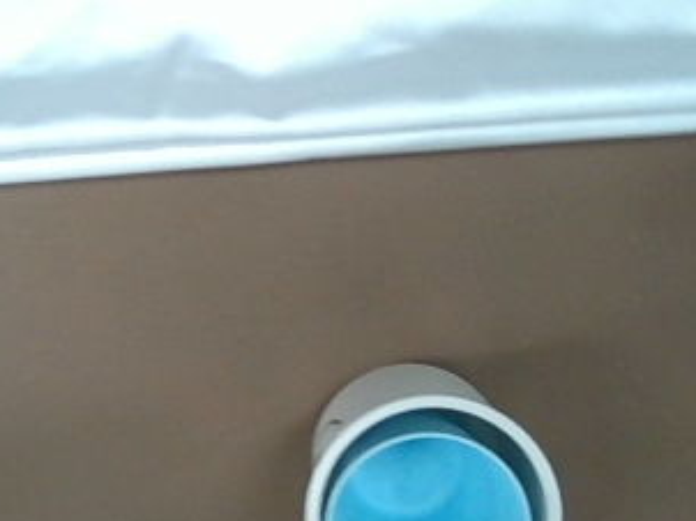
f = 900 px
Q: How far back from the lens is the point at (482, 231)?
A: about 0.415 m
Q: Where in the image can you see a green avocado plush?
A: not in view
